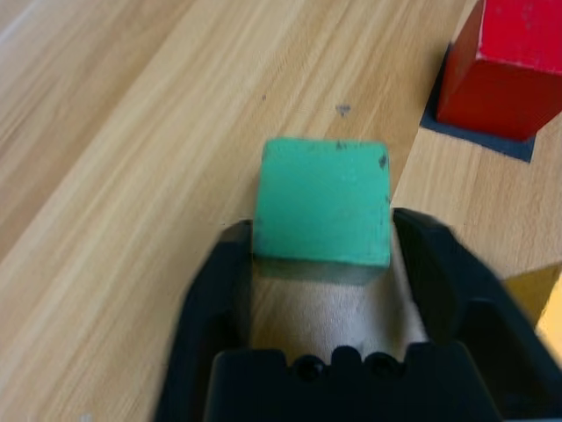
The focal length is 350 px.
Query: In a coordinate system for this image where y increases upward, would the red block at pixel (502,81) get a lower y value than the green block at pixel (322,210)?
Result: No.
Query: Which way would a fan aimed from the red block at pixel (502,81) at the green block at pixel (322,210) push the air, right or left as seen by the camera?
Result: Left.
